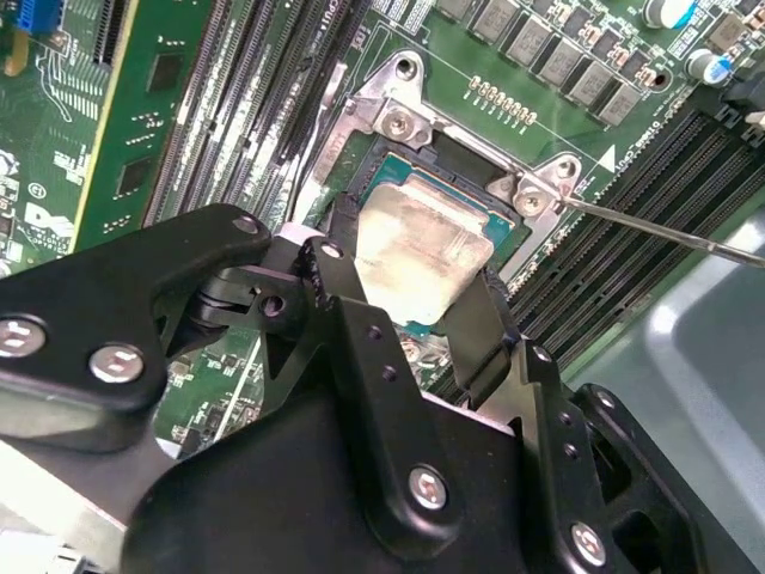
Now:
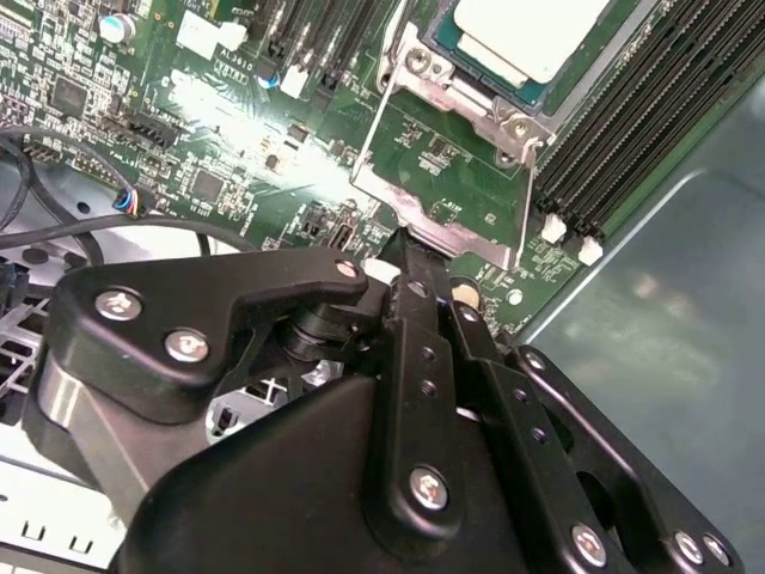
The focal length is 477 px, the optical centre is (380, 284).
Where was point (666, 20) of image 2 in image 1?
[550, 262]
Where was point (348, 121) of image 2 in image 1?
[236, 340]
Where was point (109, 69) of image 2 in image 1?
out of view
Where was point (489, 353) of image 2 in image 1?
on the gripper
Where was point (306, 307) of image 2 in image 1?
on the gripper
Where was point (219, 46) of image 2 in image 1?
hidden
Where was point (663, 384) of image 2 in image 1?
hidden
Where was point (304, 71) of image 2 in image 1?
hidden
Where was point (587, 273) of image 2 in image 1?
hidden
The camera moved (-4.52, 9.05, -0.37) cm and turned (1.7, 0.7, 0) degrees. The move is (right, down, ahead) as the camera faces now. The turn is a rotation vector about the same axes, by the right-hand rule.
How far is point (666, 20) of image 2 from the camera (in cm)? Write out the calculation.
In image 1: (550, 262)
Lens distortion: small
Without the rotation = (550, 262) rotated by (-1.7, -0.7, 0) degrees = (543, 276)
Parallax in y = 276 − 20 = 256 px
Pixels from centre = 276 − 284 = -8 px
Depth = (focal length × move down − pixels from centre × move ahead) ÷ parallax = (477 × 9.05 − (-8) × (-0.37)) ÷ 256 = (4316.85 − 2.96) ÷ 256 = 4313.89 ÷ 256 = 16.9 cm
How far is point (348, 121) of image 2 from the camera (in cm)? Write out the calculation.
In image 1: (236, 340)
Lens distortion: small
Without the rotation = (236, 340) rotated by (-1.7, -0.7, 0) degrees = (229, 355)
Parallax in y = 355 − 121 = 234 px
Pixels from centre = 355 − 284 = 71 px
Depth = (focal length × move down − pixels from centre × move ahead) ÷ parallax = (477 × 9.05 − 71 × (-0.37)) ÷ 234 = (4316.85 − (-26.27)) ÷ 234 = 4343.12 ÷ 234 = 18.6 cm
